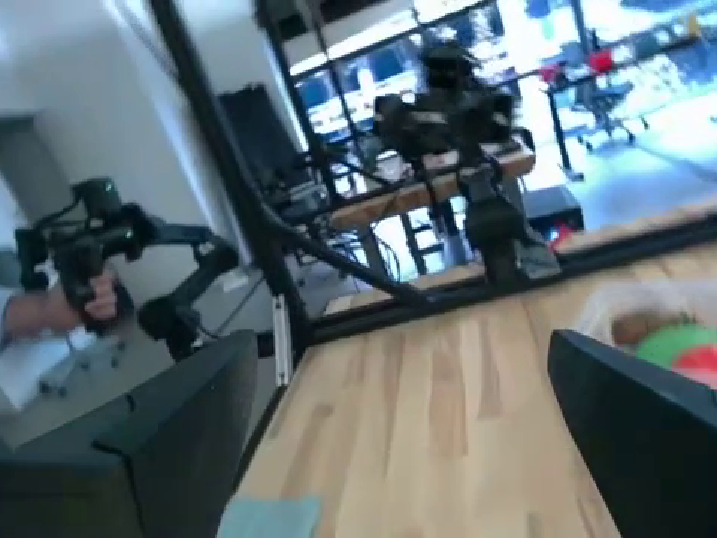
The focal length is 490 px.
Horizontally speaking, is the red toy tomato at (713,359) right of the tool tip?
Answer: Yes.
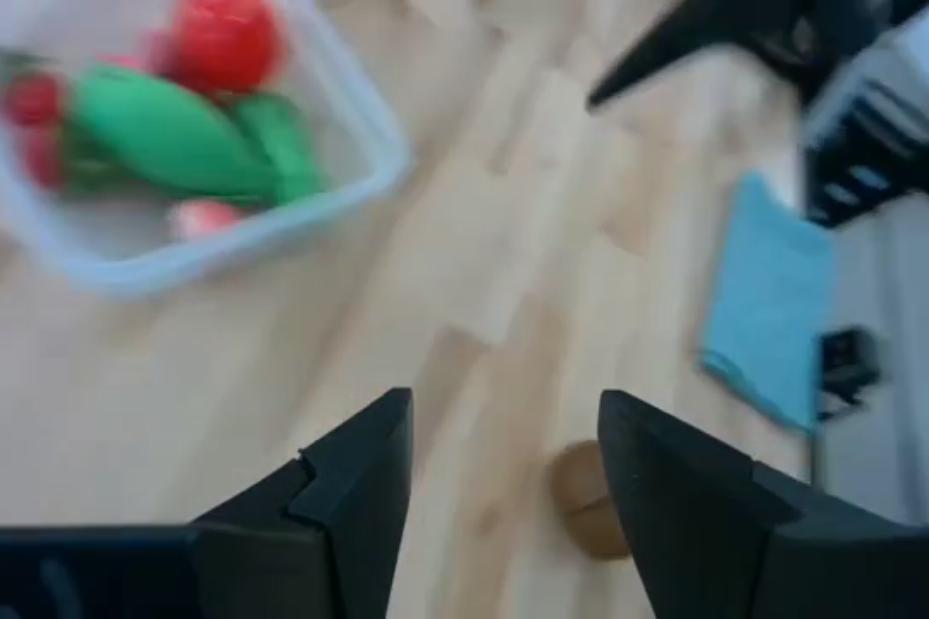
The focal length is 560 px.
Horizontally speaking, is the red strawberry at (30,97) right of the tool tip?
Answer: No.
